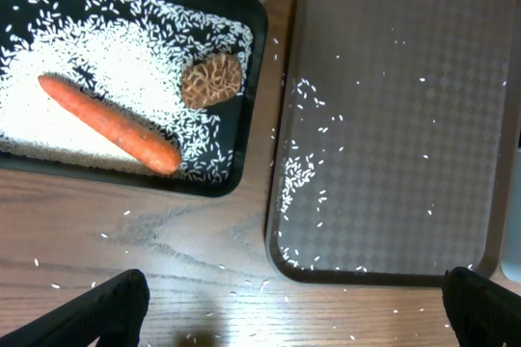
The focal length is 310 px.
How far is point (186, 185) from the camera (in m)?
0.308
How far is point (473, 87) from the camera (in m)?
0.384
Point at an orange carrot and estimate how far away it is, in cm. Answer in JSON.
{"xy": [147, 147], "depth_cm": 27.5}
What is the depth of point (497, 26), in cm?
39.0
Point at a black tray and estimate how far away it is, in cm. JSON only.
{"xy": [413, 182], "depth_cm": 36.9}
